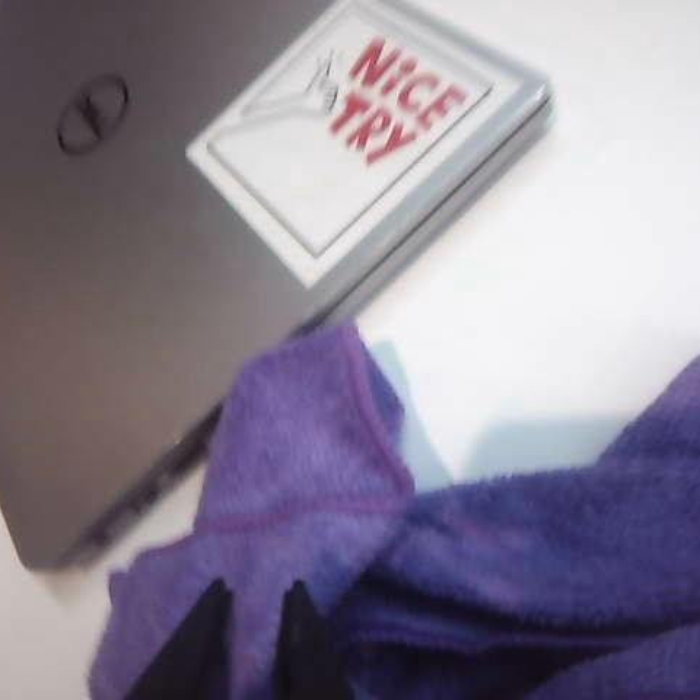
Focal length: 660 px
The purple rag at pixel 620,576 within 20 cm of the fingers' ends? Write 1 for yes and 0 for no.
1
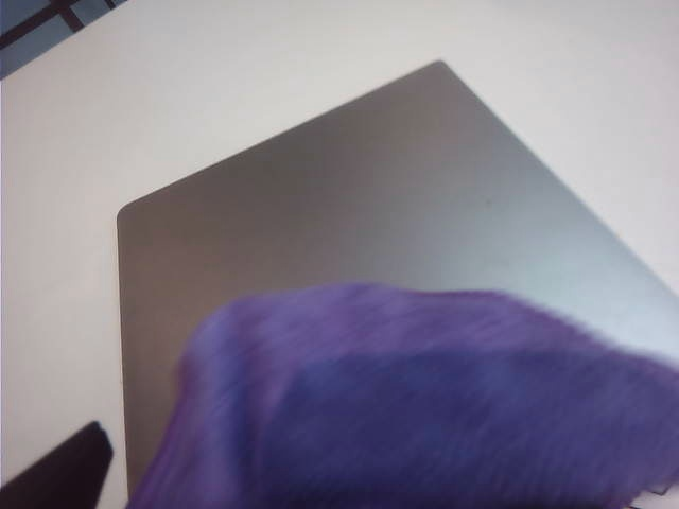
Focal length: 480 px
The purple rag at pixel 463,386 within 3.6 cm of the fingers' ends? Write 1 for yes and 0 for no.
0
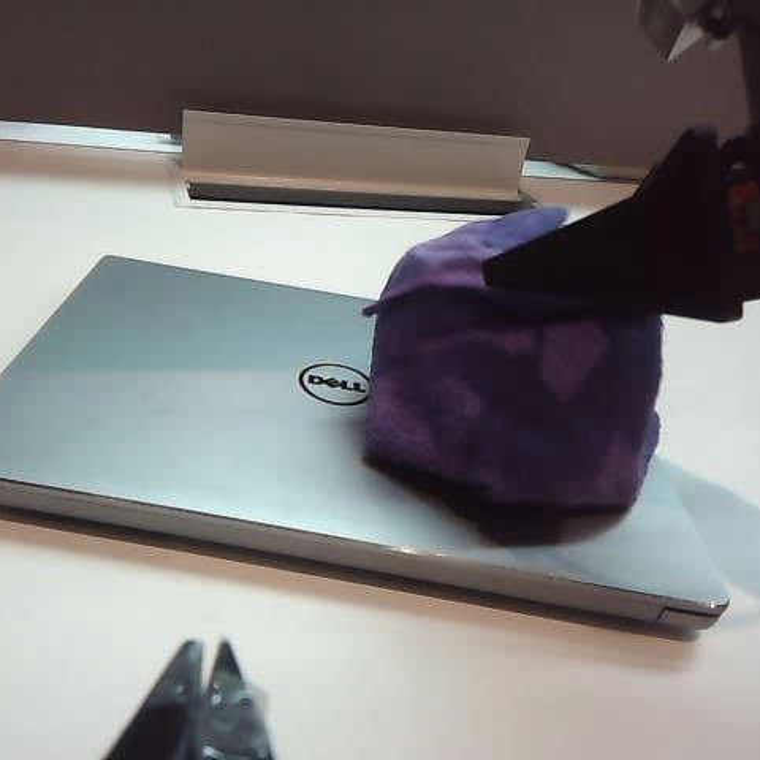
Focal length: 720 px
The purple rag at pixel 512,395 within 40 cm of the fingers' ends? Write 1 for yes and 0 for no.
1
